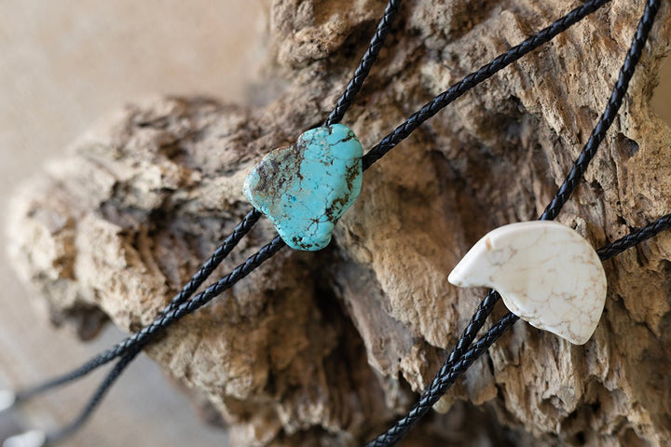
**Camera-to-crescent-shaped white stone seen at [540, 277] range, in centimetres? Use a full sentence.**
The camera sees the crescent-shaped white stone seen at [540, 277] at a depth of 27 centimetres.

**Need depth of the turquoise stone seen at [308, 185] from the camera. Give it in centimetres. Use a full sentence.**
The turquoise stone seen at [308, 185] is at a depth of 28 centimetres.

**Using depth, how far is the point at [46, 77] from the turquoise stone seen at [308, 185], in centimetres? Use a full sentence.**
A straight line from the point at [46, 77] to the turquoise stone seen at [308, 185] would be 17 centimetres long.

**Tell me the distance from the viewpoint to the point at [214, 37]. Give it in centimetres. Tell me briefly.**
The point at [214, 37] sits 39 centimetres from the camera.

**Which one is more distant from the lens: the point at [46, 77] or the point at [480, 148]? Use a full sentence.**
Depth comparison of the point at [46, 77] and the point at [480, 148]: the farther is the point at [46, 77].

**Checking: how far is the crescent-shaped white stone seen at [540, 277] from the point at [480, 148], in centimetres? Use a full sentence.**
The segment joining the crescent-shaped white stone seen at [540, 277] and the point at [480, 148] has a length of 6 centimetres.

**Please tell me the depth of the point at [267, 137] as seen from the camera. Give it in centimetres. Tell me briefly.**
The point at [267, 137] sits 31 centimetres from the camera.

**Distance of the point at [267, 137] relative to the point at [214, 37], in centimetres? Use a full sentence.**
The 3D distance between the point at [214, 37] and the point at [267, 137] comes to 10 centimetres.

